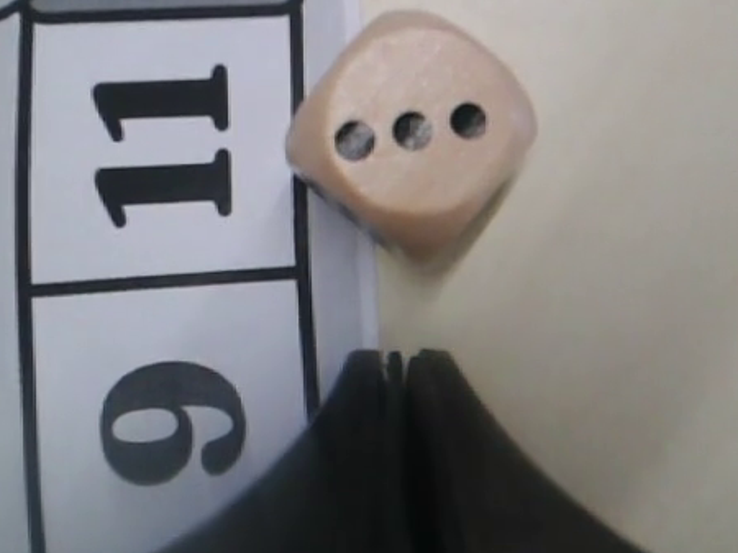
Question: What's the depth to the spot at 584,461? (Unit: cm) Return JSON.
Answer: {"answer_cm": 13.2}

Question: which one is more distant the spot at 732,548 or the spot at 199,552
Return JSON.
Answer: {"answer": "spot at 732,548"}

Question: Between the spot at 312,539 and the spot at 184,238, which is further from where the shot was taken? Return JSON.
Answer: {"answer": "spot at 184,238"}

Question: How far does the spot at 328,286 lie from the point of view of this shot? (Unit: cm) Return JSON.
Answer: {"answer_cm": 13.4}

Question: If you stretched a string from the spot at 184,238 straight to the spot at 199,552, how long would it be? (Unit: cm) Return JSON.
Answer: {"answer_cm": 7.6}

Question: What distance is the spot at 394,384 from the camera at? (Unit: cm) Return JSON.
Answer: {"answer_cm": 10.5}

